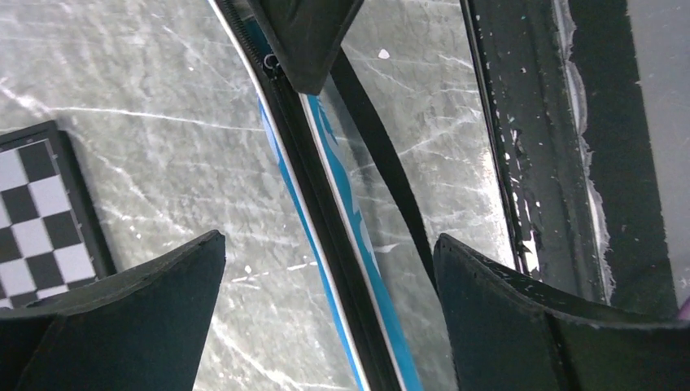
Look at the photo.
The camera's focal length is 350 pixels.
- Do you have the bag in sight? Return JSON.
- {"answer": true}
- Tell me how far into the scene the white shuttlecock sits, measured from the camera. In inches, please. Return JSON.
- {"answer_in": null}
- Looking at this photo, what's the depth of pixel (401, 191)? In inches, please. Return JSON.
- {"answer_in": 13.0}
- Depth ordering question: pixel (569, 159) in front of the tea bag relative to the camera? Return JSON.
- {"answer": null}
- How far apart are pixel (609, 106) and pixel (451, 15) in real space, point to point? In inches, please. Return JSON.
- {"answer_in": 6.1}
